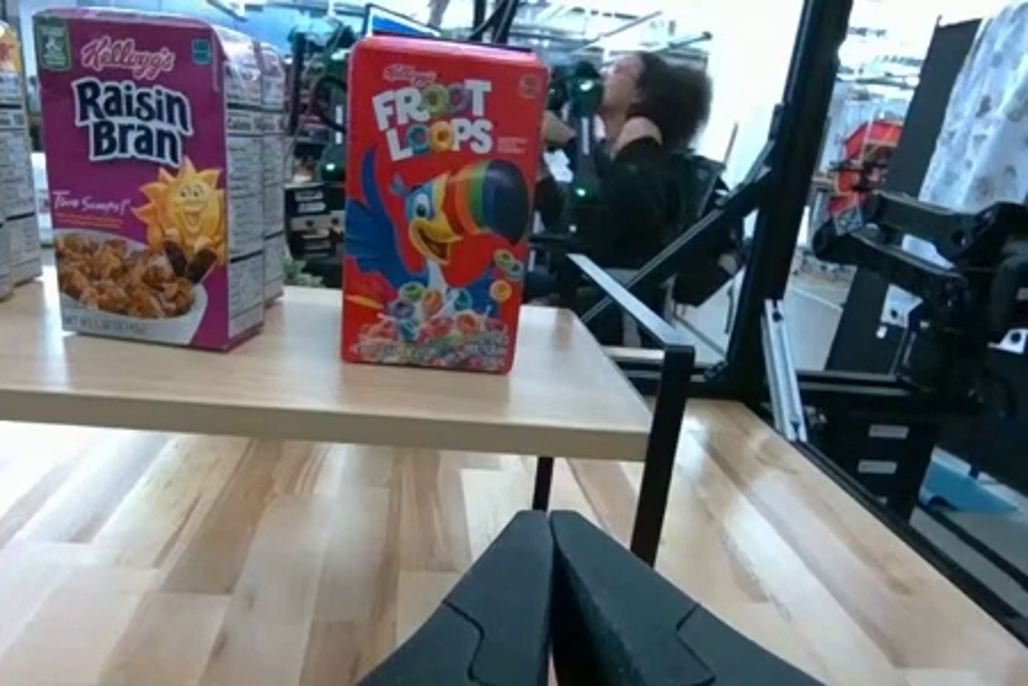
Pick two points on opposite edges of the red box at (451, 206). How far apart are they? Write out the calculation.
Actual size: about 7.1 cm
Opposite edges: (348, 196), (530, 214)
Size in the image = sqrt((530 - 348)^2 + (214 - 196)^2) = 183 px
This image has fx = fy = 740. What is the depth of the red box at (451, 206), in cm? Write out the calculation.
Distance from the camera = focal length * actual size / size in the image = 740 * 7.1 / 183 = 28.7 cm
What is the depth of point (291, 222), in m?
0.567
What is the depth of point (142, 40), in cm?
25.6
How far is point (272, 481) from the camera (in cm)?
53.2
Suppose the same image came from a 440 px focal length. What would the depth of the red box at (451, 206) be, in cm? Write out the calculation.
Distance from the camera = focal length * actual size / size in the image = 440 * 7.1 / 183 = 17.1 cm
